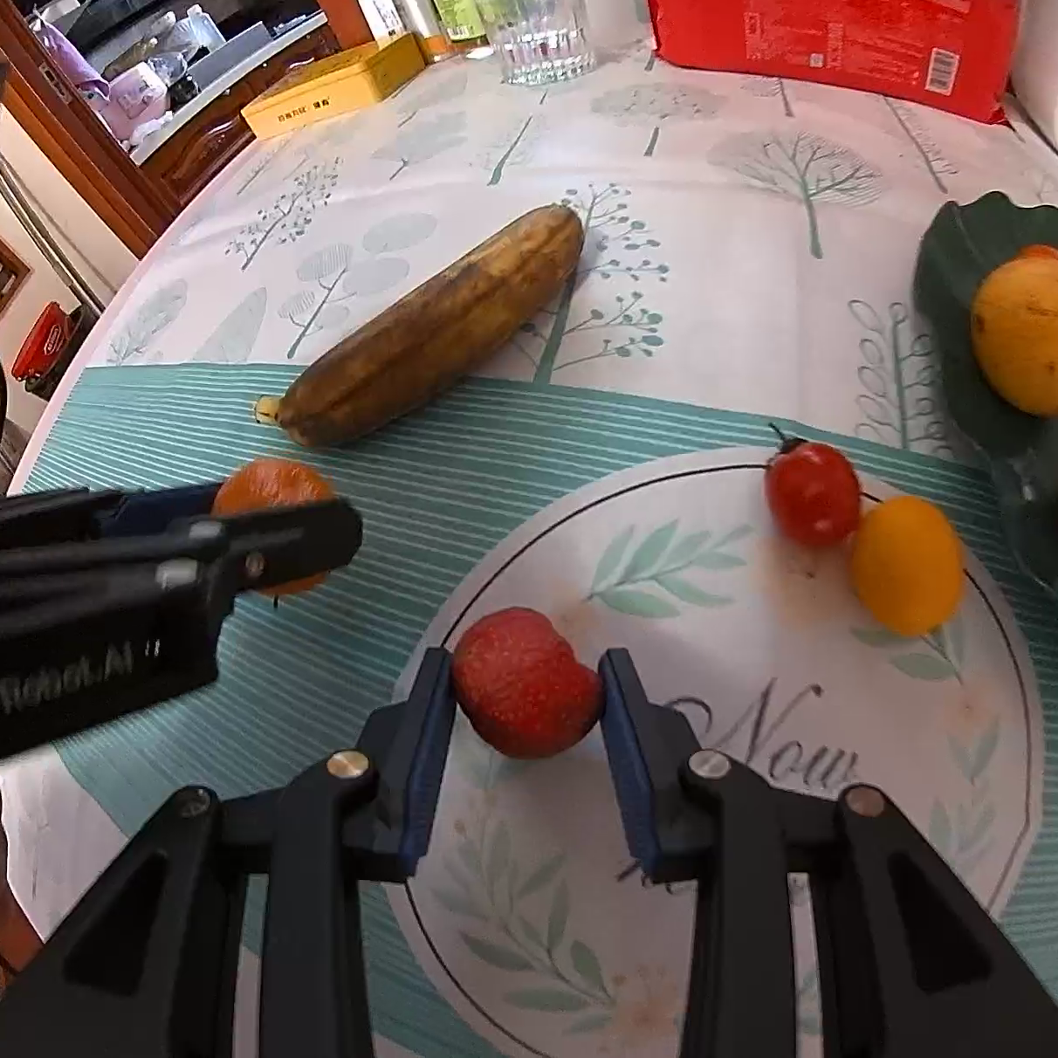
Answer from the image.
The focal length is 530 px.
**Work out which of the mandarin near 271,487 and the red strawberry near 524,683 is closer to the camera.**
The red strawberry

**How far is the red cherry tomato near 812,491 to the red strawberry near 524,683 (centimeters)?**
8.7 cm

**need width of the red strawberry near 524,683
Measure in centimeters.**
3.4 cm

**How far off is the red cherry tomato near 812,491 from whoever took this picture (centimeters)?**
12.4 cm

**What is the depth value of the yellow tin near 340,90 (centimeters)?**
35.7 cm

